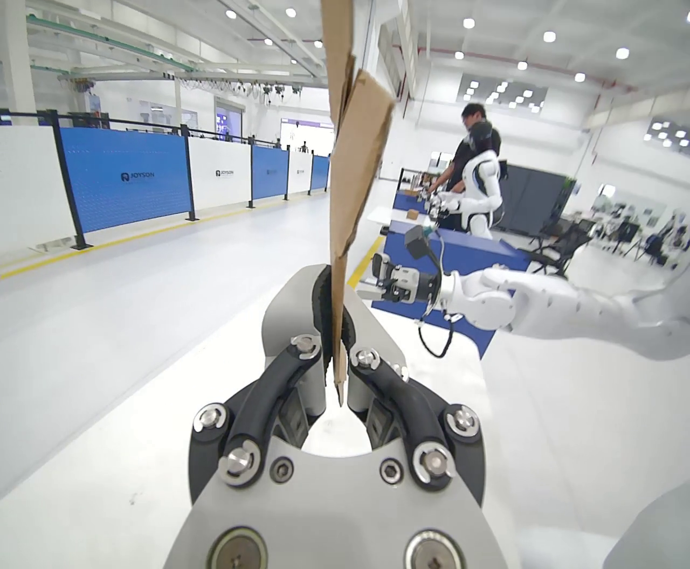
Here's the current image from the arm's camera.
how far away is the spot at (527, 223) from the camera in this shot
178.9 inches
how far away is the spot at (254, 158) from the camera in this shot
160.2 inches
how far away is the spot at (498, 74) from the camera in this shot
203.6 inches
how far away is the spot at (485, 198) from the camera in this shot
78.7 inches
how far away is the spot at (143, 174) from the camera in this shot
102.1 inches
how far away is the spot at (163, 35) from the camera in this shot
179.3 inches
